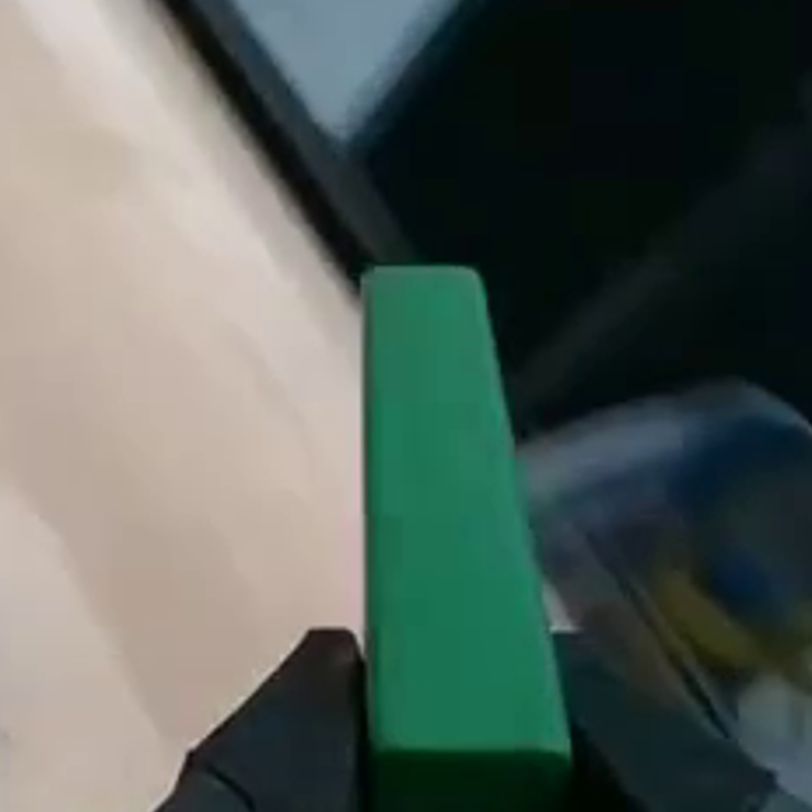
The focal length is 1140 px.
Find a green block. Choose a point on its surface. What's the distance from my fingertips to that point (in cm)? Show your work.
Where the fingertips would meet: pixel (465, 670), depth ≈ 10.9 cm
Green block: pixel (467, 701), depth ≈ 8.3 cm
Forward = object depth - fingertip depth = 8.3 - 10.9 = -2.6 cm
Right of the fingertips ≈ -0.2 cm
Down from the fingertips ≈ -0.2 cm
Distance = √(forward² + right² + down²) = √((-2.6)² + (-0.2)² + (-0.2)²) = 2.6 cm
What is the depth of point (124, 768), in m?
0.273
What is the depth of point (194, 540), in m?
0.321
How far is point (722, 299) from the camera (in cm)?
138.0
